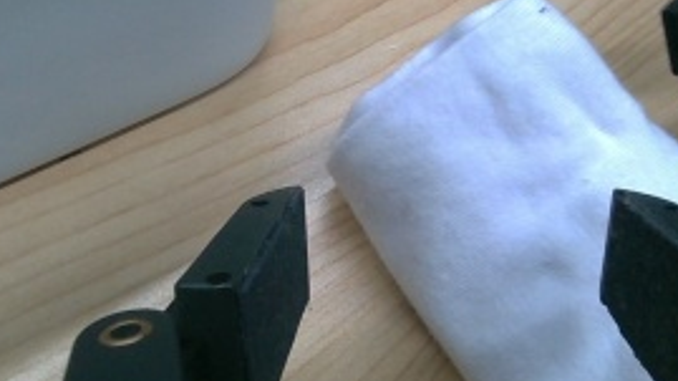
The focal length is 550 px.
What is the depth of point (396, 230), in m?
0.199
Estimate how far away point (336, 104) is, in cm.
25.3
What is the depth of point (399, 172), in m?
0.194
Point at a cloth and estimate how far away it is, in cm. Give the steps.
Location: (538, 235)
Endpoints: (418, 311), (673, 139)
Size in pixels = √((673 - 418)² + (311 - 139)²) = 308 px
Physical size ≈ 11.1 cm
Distance = focal length · physical size / size in pixels = 550 · 11.1 / 308 = 19.8 cm
